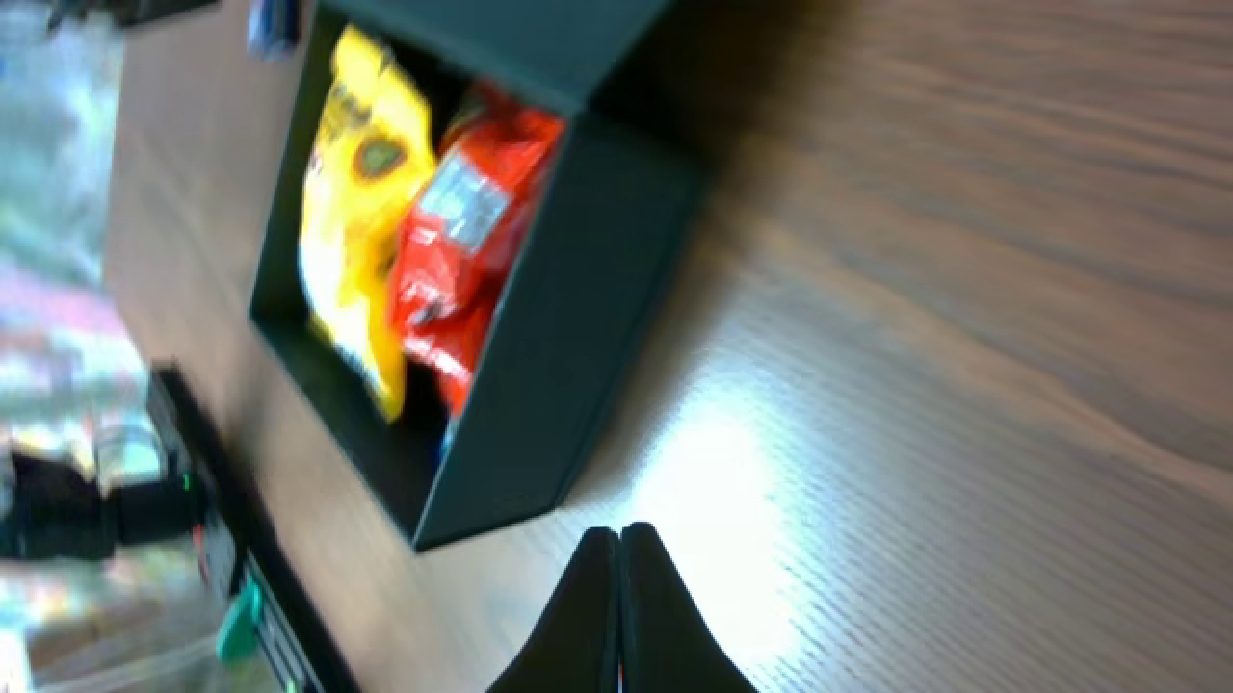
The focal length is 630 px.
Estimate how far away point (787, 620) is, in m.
0.23
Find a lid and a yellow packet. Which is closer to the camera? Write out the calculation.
Lid: at (542, 45), depth ≈ 20.5 cm
Yellow packet: at (374, 162), depth ≈ 27.0 cm
Comparison: 20.5 < 27.0
Closer: lid
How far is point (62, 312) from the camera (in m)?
1.13
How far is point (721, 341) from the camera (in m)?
0.25
